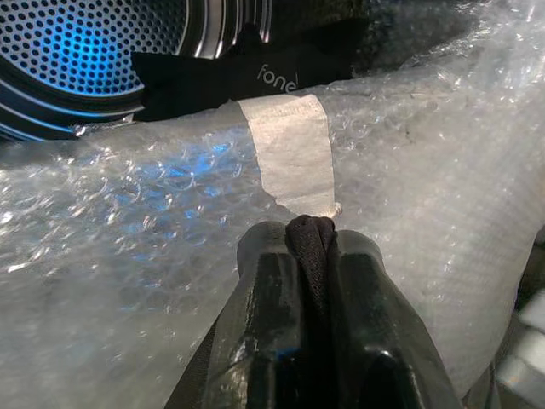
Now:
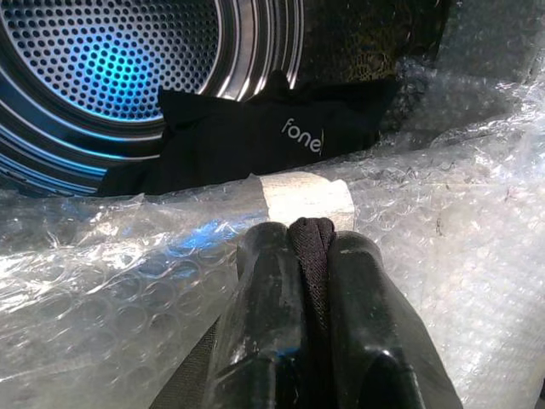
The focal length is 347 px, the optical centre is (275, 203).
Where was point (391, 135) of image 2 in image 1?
[363, 74]
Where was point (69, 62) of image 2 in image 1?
[32, 37]
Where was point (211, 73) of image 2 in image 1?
[183, 38]
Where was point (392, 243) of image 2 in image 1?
[366, 150]
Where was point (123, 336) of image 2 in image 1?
[129, 239]
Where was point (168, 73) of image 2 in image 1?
[138, 43]
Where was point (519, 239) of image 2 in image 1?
[484, 147]
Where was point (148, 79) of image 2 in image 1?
[119, 51]
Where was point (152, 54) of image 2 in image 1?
[119, 23]
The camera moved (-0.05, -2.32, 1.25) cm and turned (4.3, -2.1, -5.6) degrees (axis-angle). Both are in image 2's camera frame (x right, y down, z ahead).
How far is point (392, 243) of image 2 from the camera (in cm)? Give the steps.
Match in image 1: (366, 150)
Lens distortion: small
With the camera's turn undone = (366, 150) rotated by (-4.3, 2.1, 5.6) degrees = (382, 186)
Shift in y = 186 - 243 = -57 px
Pixels from centre = 186 - 203 = -17 px
Depth = (focal length × move down - pixels from centre × move ahead) / shift = (347 × (-2.32) - (-17) × 1.25) / (-57) = (-805.04 - (-21.25)) / (-57) = -783.79 / (-57) = 13.8 cm
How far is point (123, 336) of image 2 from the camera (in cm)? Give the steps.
Match in image 1: (129, 239)
Lens distortion: small
With the camera's turn undone = (129, 239) rotated by (-4.3, 2.1, 5.6) degrees = (138, 251)
Shift in y = 251 - 336 = -85 px
Pixels from centre = 251 - 203 = 48 px
Depth = (focal length × move down - pixels from centre × move ahead) / shift = (347 × (-2.32) - 48 × 1.25) / (-85) = (-805.04 - 60) / (-85) = -865.04 / (-85) = 10.2 cm
